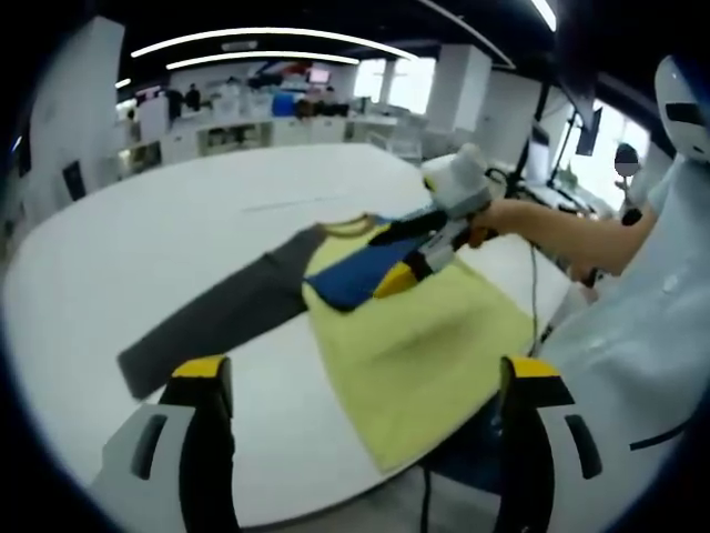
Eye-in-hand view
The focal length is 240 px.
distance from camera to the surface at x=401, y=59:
4456 mm
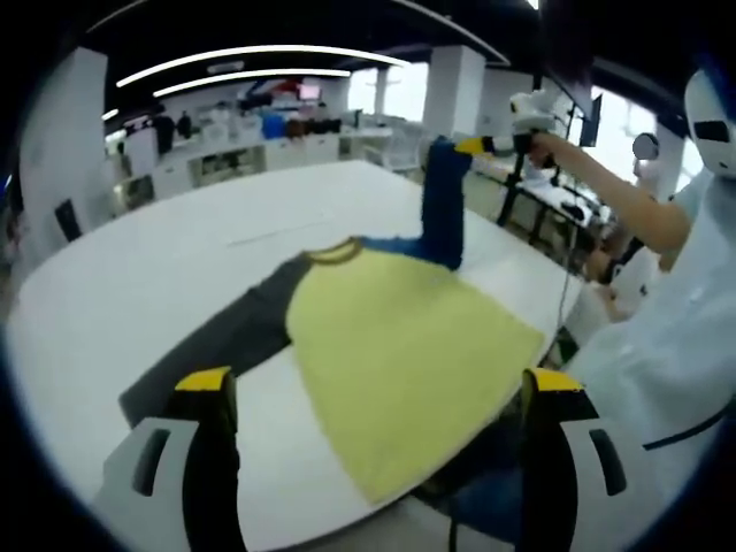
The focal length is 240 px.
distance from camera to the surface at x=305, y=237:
553 mm
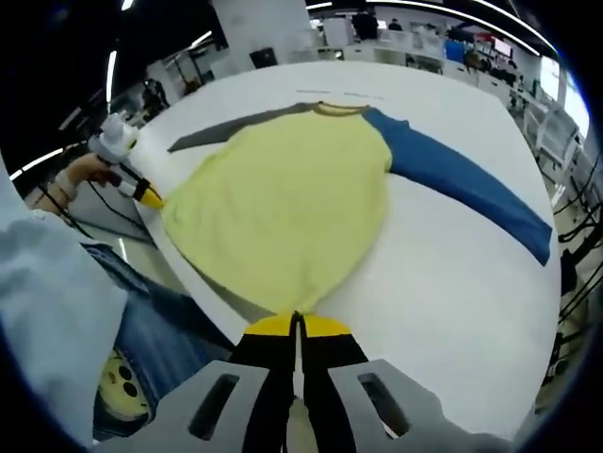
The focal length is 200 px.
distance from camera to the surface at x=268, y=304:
176 mm
